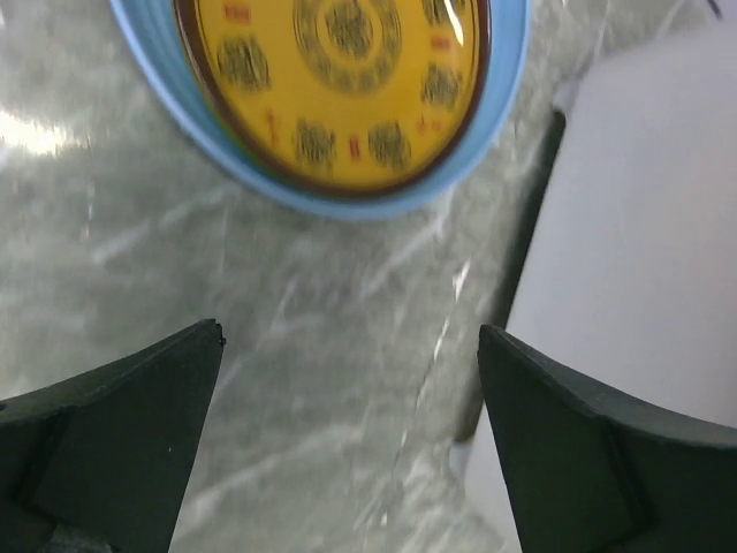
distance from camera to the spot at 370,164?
21.4 cm.
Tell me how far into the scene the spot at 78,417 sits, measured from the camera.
7.6 cm.
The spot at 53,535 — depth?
7.4 cm.
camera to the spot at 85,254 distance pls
17.6 cm.
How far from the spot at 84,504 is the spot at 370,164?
17.3 cm.
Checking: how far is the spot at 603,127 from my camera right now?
25.0 cm.
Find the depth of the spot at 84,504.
7.8 cm.
